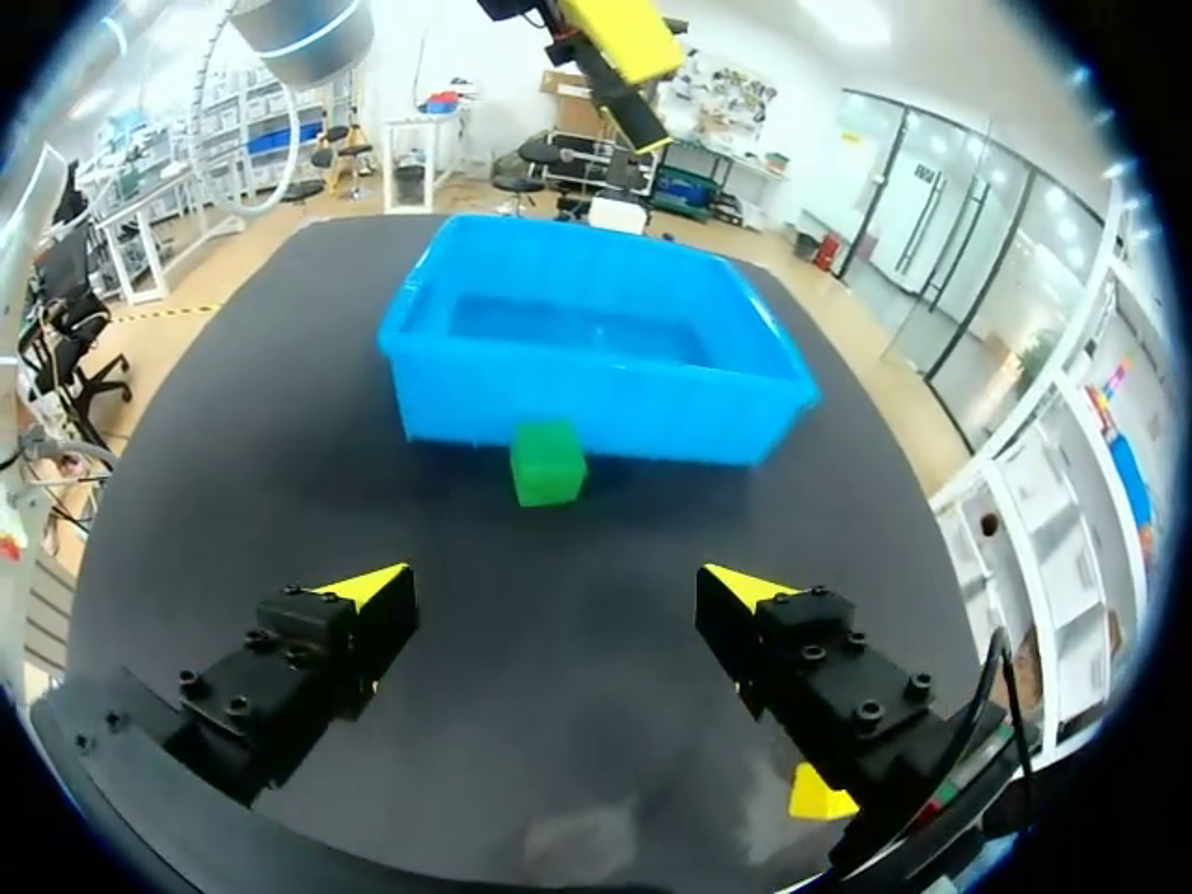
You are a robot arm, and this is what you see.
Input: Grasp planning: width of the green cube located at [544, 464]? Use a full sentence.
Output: A grasp on the green cube located at [544, 464] requires a jaw opening of about 35 mm.
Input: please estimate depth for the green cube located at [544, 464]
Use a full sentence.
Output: The green cube located at [544, 464] is at a depth of 179 mm.
